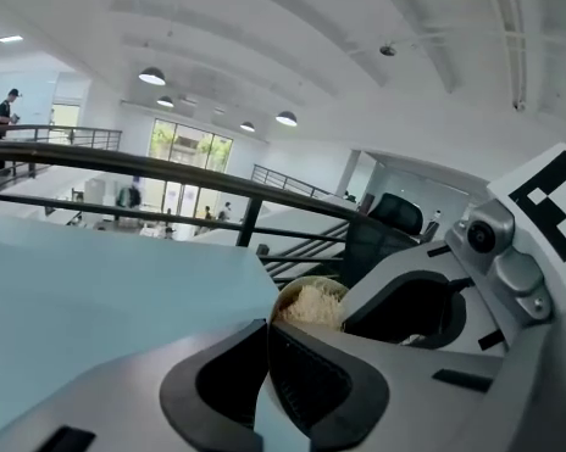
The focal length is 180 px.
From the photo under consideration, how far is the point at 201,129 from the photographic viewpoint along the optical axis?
5.96 meters

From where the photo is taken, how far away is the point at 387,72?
2.86 m

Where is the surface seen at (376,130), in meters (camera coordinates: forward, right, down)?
(3.611, 2.066, -2.071)

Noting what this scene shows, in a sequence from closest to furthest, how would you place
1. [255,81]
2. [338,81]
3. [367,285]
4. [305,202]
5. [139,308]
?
[367,285] → [139,308] → [305,202] → [338,81] → [255,81]

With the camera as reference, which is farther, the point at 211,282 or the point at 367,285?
the point at 211,282

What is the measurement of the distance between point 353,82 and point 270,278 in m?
4.86

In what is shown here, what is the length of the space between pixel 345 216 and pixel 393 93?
395.6 centimetres

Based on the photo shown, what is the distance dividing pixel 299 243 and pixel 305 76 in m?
4.03

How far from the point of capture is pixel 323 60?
10.248 feet

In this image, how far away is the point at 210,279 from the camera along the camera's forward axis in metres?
0.53

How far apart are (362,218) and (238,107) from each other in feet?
22.73

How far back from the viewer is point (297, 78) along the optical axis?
3990 millimetres

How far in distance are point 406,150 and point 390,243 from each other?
10.161ft

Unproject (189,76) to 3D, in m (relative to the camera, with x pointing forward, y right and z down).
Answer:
(4.357, -2.781, -4.699)

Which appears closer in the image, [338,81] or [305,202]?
[305,202]

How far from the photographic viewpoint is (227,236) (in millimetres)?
2390

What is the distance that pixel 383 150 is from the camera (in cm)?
349.7

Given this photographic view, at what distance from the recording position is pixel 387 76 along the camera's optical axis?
116.68 inches

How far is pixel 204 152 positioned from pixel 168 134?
150.1 cm

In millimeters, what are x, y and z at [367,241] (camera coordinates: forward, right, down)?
(1043, 498, 92)

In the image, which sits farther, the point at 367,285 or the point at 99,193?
the point at 99,193

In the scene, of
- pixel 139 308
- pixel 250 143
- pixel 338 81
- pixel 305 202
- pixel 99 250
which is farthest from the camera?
pixel 250 143

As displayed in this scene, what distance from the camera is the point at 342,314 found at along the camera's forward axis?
11.2cm
